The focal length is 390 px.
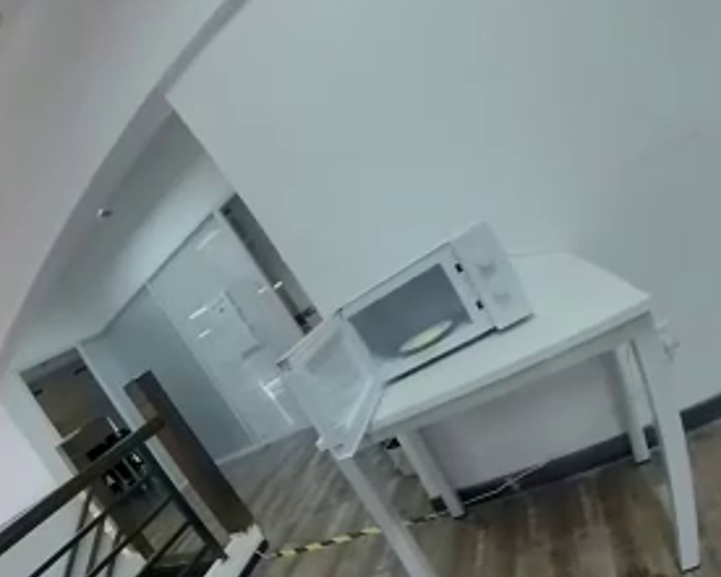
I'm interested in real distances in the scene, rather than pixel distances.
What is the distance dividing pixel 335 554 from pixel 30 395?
12.736 ft

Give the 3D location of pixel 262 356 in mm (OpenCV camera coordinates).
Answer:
(-1003, 687, 3977)

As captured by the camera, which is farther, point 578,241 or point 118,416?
point 118,416

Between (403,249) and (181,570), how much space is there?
2208 mm

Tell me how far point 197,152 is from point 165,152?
0.950 feet

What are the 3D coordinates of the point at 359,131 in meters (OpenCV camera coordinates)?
(0.009, -0.535, 1.389)

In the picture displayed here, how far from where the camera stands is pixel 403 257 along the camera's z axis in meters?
1.445

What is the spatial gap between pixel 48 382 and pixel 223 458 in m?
2.405

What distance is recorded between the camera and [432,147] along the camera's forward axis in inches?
53.00

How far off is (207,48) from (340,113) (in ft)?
1.992

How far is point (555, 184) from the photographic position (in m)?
1.277

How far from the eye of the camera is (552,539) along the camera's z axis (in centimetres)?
117.2

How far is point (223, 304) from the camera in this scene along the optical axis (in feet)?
12.920

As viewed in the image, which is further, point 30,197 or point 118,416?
point 118,416

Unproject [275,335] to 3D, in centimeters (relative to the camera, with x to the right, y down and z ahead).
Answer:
(-83.9, 45.6, 389.6)

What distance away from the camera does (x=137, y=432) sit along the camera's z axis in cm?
179.9

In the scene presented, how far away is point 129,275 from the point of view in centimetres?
392.0

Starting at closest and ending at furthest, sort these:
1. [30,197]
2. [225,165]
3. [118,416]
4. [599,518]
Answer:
[599,518] < [225,165] < [30,197] < [118,416]

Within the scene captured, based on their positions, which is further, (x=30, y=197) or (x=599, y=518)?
(x=30, y=197)

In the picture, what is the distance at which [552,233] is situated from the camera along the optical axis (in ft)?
4.292

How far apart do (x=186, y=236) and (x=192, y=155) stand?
0.809 m

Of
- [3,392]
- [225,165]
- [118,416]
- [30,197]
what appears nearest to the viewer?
[225,165]

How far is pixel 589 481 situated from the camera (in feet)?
4.415
